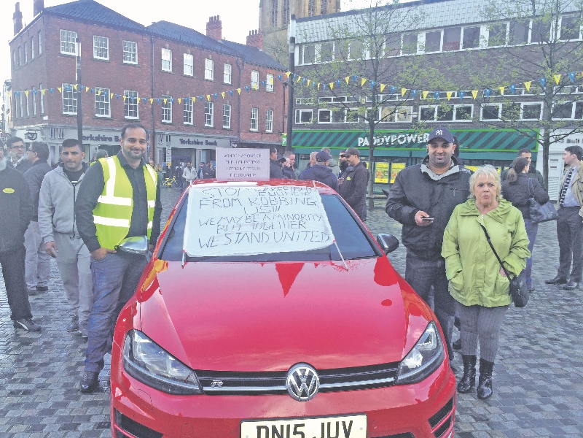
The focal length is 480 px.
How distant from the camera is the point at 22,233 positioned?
16.3ft

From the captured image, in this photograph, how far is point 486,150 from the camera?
26922mm

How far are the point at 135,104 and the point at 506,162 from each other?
77.9ft

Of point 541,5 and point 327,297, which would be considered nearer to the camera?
point 327,297

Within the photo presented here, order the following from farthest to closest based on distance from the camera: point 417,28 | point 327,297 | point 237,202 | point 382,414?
point 417,28 > point 237,202 > point 327,297 > point 382,414

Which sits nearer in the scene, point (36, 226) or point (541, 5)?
point (36, 226)

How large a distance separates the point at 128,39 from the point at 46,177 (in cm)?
3077

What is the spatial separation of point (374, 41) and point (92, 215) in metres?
19.2

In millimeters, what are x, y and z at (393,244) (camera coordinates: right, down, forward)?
(770, 189, 3615)

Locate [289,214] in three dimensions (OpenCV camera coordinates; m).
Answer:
(-0.01, -0.03, 3.49)

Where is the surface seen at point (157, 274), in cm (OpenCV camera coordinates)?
(-81, 34, 292)

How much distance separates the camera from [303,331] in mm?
2291

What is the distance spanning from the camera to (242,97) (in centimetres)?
3994

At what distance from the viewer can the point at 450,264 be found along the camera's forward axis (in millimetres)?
3600

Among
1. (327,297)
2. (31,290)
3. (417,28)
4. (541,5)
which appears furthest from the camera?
(417,28)

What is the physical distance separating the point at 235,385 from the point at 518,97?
2789cm

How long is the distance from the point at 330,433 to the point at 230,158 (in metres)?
5.28

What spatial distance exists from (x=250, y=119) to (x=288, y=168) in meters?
31.3

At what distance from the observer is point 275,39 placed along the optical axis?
65.2 meters

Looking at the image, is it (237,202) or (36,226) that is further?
(36,226)

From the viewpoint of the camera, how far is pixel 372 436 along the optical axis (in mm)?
2117

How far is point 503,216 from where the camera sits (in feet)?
11.4

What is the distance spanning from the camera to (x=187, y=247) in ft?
10.5
